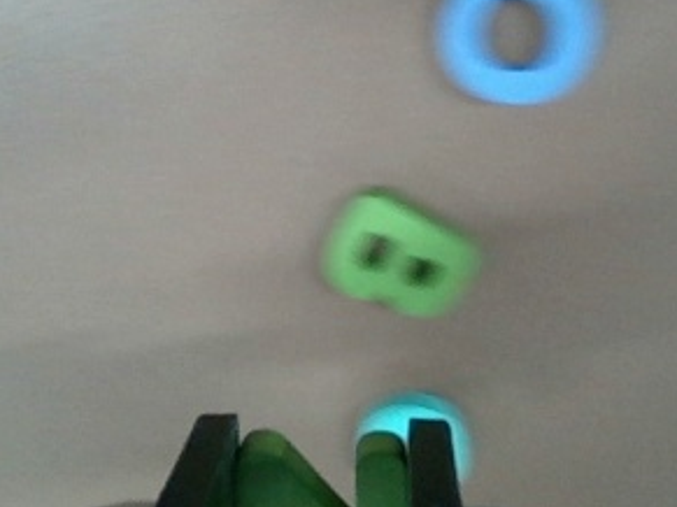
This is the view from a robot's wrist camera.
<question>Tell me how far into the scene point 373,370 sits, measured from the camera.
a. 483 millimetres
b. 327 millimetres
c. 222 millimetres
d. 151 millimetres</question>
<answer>c</answer>
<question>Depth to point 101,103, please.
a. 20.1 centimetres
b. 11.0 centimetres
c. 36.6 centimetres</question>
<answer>a</answer>
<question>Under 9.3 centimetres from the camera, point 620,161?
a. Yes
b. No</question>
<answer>b</answer>
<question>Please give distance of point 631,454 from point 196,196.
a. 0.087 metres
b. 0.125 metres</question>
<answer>b</answer>
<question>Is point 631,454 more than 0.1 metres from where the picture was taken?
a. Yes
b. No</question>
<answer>a</answer>
